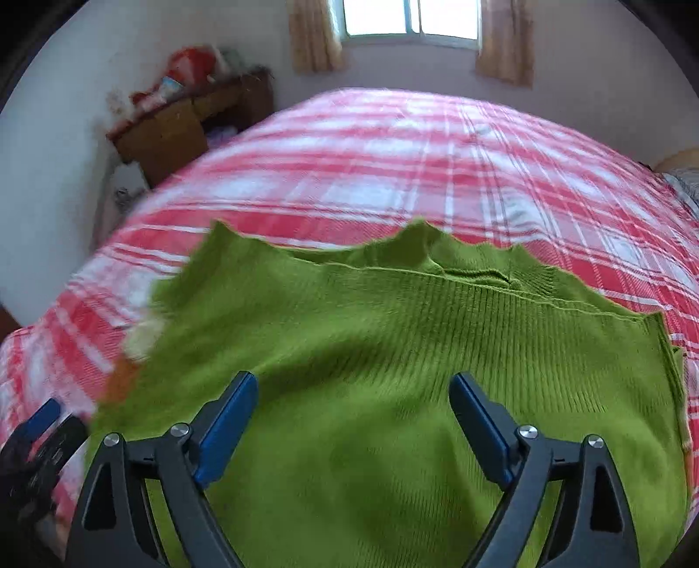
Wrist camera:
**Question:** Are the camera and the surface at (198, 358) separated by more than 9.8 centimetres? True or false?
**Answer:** true

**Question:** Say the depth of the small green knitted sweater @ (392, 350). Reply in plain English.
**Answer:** The range from the camera to the small green knitted sweater @ (392, 350) is 14.3 centimetres.

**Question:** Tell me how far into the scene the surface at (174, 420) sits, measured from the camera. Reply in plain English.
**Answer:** The camera sees the surface at (174, 420) at a depth of 11.5 centimetres.

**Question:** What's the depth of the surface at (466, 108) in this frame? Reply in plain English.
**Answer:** The z-distance from the camera to the surface at (466, 108) is 61.0 centimetres.

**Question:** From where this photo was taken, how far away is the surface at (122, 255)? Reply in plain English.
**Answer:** The surface at (122, 255) has a depth from the camera of 23.8 centimetres.

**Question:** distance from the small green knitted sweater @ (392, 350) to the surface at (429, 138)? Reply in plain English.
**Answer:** Straight-line distance, the small green knitted sweater @ (392, 350) to the surface at (429, 138): 39.9 centimetres.

